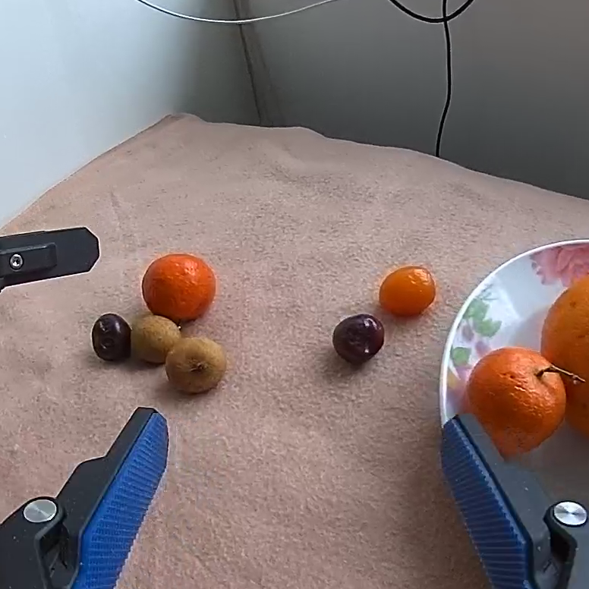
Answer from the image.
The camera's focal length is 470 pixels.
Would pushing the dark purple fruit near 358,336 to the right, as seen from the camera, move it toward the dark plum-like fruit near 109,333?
no
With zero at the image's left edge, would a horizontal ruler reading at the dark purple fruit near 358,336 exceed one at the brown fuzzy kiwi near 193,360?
yes
